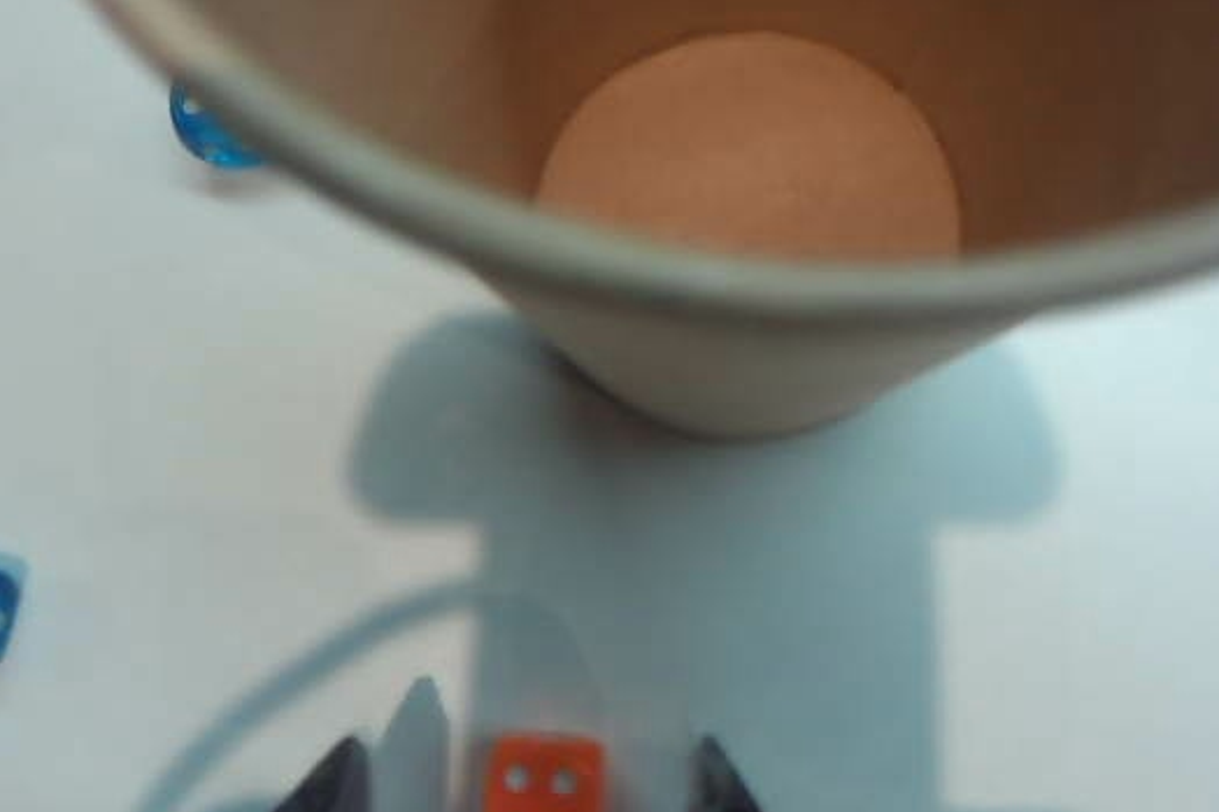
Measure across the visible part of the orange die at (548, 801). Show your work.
True size ~ 1.3 cm
Edge pixels: (481, 797), (607, 805)
Size in pixels = sqrt((607 - 481)**2 + (805 - 797)**2) = 126 px
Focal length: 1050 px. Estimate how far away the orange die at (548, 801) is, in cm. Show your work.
Distance = focal length * true size / size in pixels = 1050 * 1.3 / 126 = 10.8 cm
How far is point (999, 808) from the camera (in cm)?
11.5
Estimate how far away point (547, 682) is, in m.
0.121
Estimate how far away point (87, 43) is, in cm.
14.7
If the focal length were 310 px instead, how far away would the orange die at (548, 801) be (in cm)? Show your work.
Distance = focal length * true size / size in pixels = 310 * 1.3 / 126 = 3.2 cm
